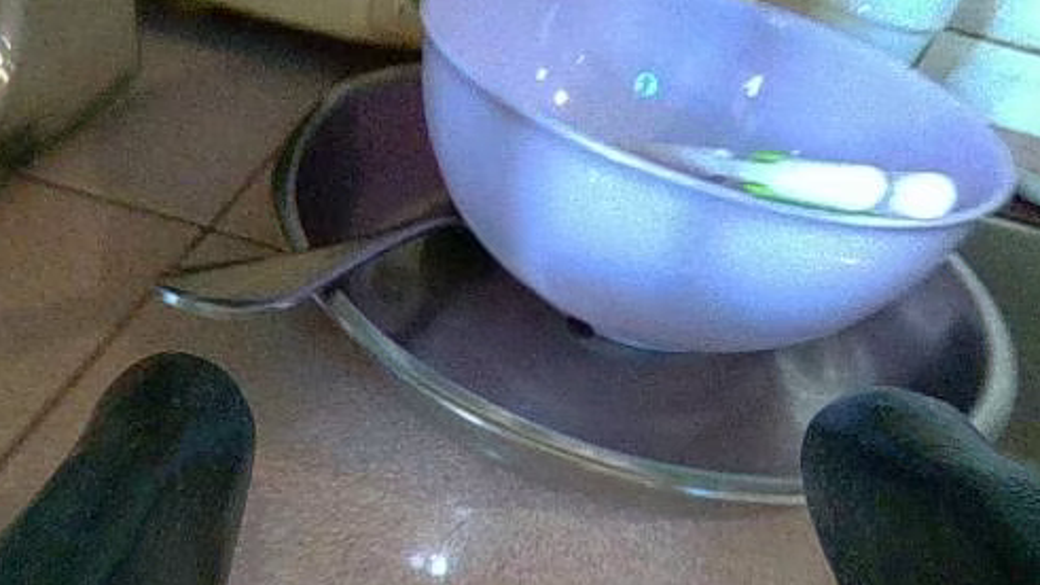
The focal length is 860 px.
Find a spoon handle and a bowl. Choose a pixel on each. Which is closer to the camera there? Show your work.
Spoon handle: pixel (267, 282), depth ~ 16.0 cm
Bowl: pixel (560, 64), depth ~ 24.2 cm
Depths: 16.0 < 24.2
Answer: spoon handle
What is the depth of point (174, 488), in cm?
7.7
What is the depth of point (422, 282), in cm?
22.0
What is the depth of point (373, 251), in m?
0.182
